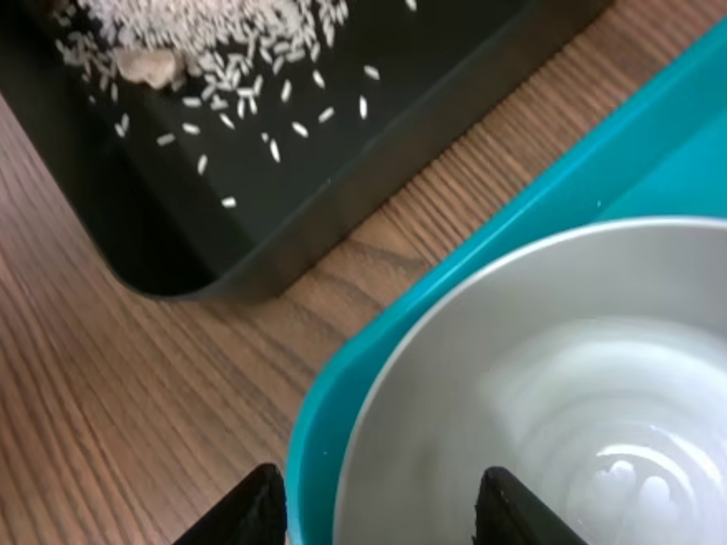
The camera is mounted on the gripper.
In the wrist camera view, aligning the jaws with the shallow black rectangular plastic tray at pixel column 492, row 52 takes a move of 2.9 centimeters to the right and 7.1 centimeters up.
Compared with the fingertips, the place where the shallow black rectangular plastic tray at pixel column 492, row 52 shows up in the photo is higher.
